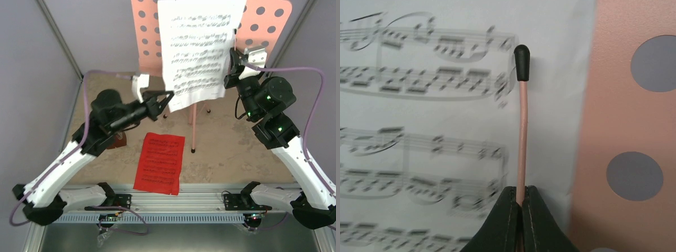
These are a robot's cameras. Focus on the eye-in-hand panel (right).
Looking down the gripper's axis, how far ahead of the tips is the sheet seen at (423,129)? about 0.6 inches
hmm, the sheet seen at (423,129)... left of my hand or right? left
